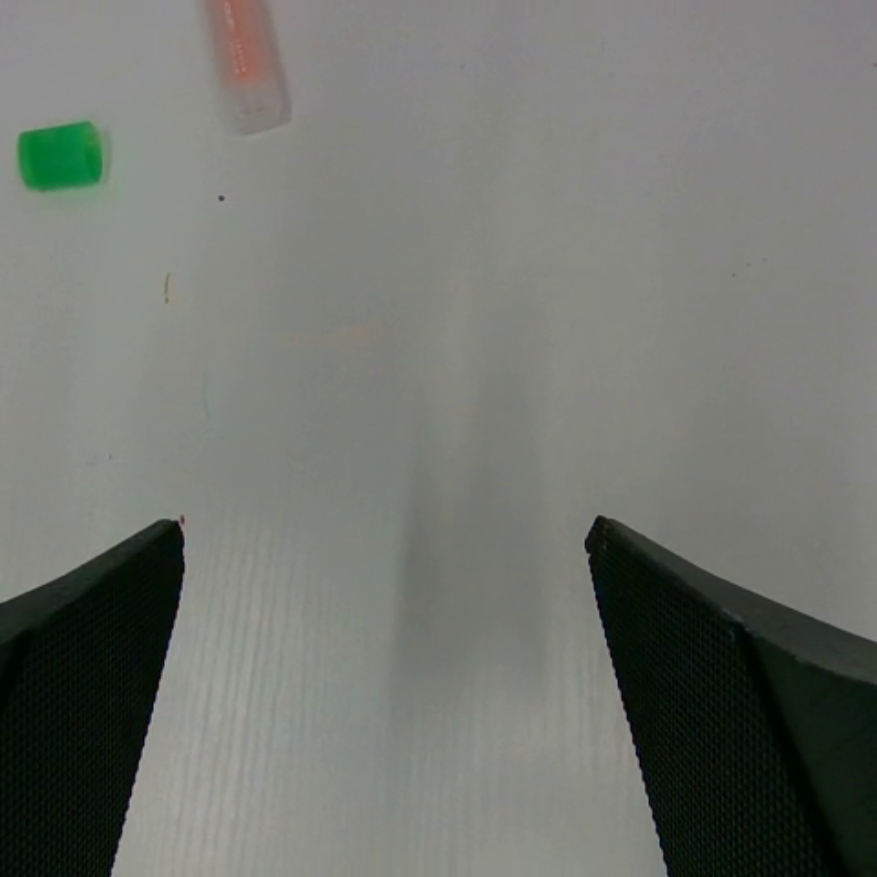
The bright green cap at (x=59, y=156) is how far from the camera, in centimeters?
about 30.2 cm
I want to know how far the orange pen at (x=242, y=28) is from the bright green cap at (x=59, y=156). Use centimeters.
about 9.9 cm
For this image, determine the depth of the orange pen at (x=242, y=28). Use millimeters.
about 317 mm
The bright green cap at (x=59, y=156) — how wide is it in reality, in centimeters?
about 3.5 cm
